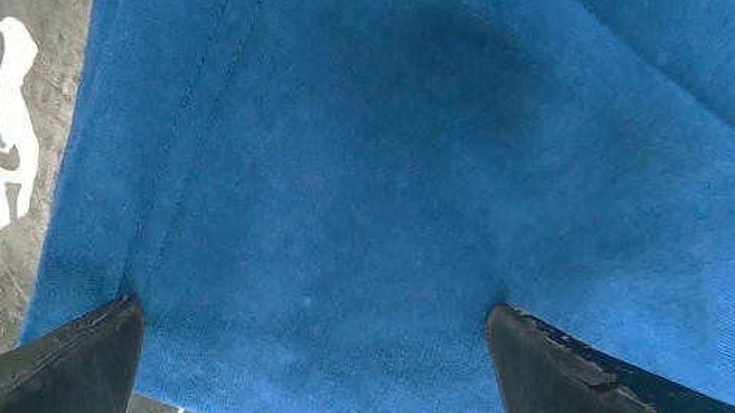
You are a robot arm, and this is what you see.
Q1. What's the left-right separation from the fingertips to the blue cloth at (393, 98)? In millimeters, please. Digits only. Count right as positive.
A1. 17

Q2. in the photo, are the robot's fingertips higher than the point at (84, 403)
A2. yes

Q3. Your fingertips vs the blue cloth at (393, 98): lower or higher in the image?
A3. lower

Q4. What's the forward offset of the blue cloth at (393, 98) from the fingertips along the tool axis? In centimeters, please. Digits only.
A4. 2.4

